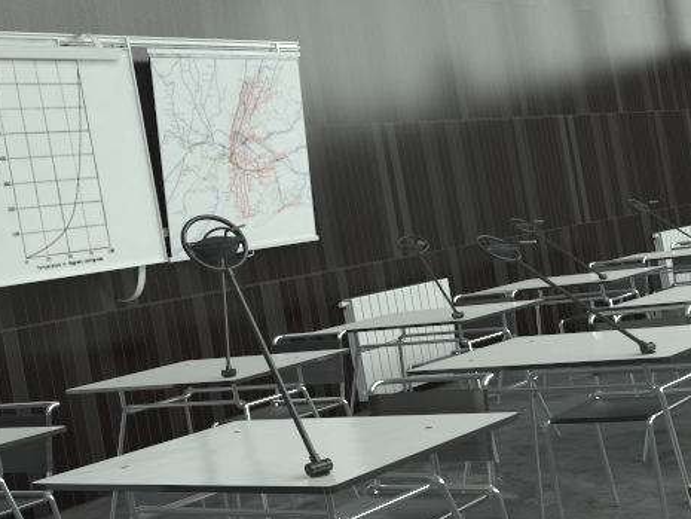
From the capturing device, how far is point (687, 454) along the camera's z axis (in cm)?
542

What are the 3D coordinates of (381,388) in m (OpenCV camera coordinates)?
(0.22, 0.79, 8.04)

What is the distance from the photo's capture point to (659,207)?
11556mm

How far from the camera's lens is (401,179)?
8.60 metres

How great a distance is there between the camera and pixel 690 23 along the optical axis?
12.6 meters

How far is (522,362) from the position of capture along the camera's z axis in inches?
155

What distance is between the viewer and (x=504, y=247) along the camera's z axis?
3928mm

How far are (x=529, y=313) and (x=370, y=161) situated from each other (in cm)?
202

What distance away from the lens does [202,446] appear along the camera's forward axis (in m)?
3.19

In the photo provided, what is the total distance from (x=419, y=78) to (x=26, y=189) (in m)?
3.66

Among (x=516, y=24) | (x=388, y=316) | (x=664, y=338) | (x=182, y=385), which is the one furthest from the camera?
(x=516, y=24)

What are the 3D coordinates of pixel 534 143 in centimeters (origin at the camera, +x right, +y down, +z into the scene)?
(144, -88, 1000)

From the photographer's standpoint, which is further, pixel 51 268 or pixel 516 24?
pixel 516 24

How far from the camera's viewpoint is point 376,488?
3559 millimetres

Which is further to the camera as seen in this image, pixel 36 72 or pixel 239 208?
pixel 239 208

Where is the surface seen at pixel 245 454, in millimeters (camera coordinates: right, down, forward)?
(-224, 439, 2989)

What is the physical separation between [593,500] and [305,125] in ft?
12.0

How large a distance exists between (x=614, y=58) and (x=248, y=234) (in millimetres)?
5130

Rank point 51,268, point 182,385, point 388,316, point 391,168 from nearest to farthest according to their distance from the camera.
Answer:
point 182,385 → point 51,268 → point 388,316 → point 391,168

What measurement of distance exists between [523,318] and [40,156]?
452cm

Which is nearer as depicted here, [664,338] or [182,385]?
[664,338]

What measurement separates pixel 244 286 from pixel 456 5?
3.18 meters

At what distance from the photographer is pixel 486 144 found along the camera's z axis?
31.1ft
